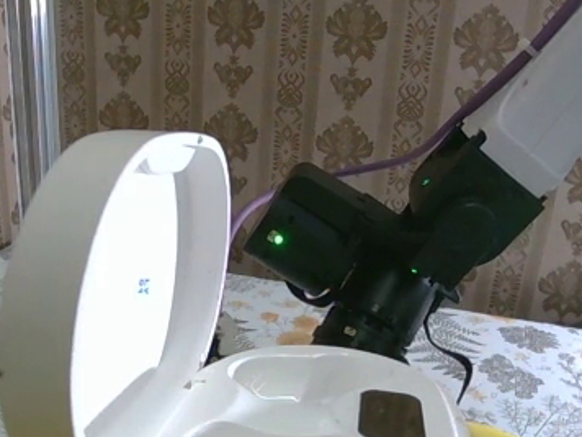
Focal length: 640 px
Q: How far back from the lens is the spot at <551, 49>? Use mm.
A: 353 mm
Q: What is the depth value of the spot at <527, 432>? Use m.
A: 0.508 m
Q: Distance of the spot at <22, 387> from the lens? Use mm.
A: 70 mm
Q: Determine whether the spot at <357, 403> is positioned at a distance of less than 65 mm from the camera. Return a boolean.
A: false
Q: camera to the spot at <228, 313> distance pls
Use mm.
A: 670 mm
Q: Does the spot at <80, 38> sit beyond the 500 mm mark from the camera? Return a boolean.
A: true
